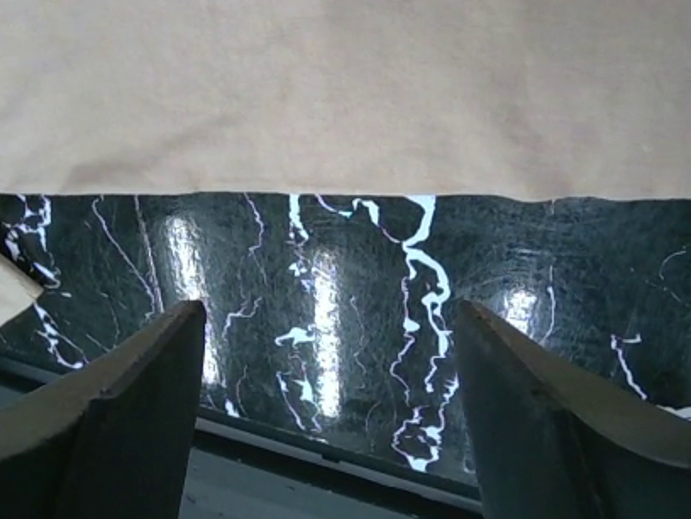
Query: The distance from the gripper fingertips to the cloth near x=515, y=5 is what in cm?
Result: 10.8
